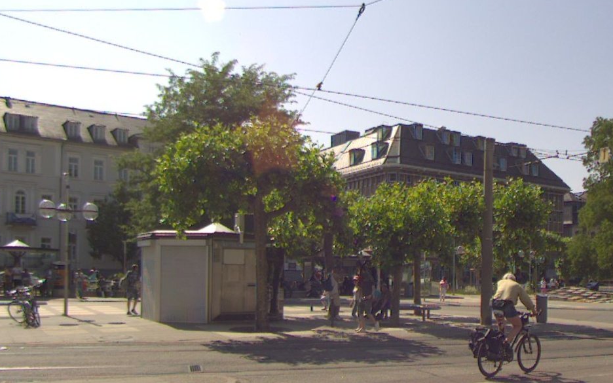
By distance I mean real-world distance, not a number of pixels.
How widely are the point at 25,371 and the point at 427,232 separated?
12.5 meters

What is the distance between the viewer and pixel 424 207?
20.4 m

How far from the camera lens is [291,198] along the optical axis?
17.7 m

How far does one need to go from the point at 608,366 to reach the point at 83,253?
6284cm

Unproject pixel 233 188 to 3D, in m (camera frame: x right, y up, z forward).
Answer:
(-1.89, 0.04, 17.36)

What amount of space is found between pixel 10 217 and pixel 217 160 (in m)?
52.6

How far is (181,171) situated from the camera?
58.5 feet

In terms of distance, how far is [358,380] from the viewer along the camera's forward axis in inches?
391

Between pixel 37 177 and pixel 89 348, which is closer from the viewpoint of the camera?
pixel 89 348

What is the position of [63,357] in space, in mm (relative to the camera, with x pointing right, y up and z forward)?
(-4819, -3196, 13136)

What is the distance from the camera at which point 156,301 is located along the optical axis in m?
20.5

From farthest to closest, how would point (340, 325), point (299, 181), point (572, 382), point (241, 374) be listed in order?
point (340, 325), point (299, 181), point (241, 374), point (572, 382)

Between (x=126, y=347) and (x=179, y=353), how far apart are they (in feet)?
5.58

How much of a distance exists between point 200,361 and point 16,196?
5769 cm

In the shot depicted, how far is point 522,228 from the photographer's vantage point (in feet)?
72.1

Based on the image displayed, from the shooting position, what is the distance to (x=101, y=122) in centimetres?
7366

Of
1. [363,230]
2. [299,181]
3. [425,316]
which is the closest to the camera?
[299,181]

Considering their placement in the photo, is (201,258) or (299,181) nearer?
(299,181)

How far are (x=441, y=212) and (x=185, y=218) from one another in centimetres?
776

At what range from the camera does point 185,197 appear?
1757 centimetres

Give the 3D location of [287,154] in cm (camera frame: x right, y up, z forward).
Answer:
(-47, 97, 1818)

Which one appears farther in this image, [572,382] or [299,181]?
[299,181]

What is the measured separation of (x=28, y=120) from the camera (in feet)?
218
